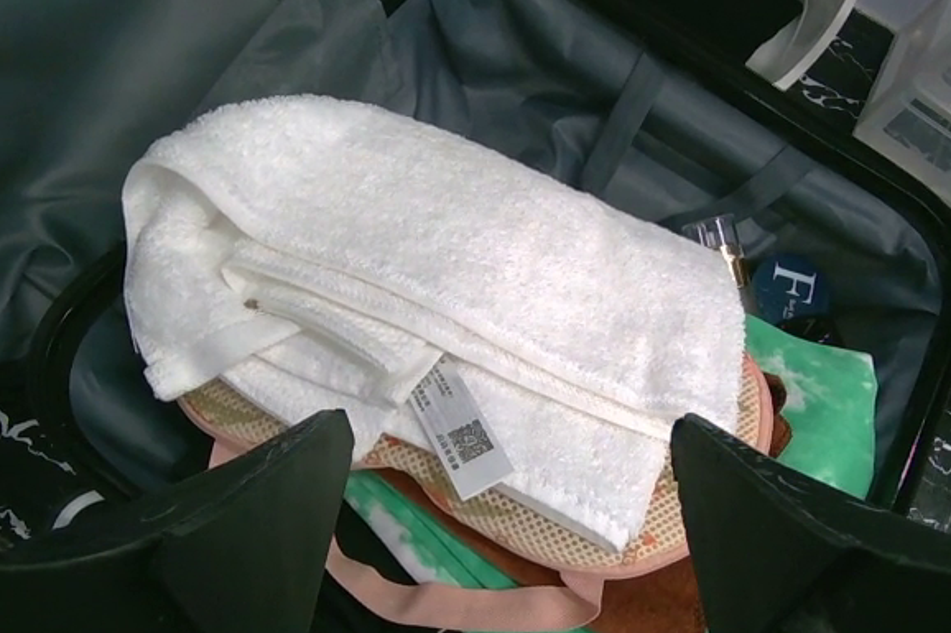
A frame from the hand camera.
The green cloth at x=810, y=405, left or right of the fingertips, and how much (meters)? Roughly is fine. right: 0.17 m
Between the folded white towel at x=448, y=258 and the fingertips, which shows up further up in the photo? the folded white towel at x=448, y=258
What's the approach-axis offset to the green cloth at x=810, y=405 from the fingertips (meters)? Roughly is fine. 0.13 m
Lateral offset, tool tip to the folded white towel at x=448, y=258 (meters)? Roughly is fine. left: 0.03 m
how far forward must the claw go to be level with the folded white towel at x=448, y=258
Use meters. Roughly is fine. 0.15 m
